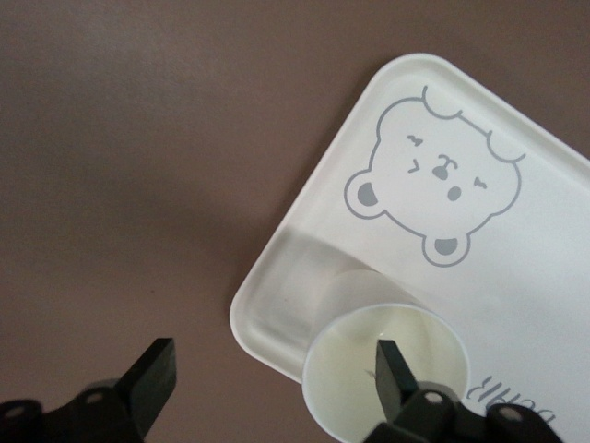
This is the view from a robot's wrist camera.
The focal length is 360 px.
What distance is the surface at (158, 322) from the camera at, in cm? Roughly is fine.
25 cm or so.
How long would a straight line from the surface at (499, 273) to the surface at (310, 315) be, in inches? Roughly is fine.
Looks like 5 in.
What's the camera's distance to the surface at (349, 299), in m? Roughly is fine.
Somewhere near 0.18 m.
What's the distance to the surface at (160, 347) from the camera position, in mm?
It's roughly 142 mm from the lens.
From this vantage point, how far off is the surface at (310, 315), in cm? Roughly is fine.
Close to 25 cm.
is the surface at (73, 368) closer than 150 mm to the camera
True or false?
False.
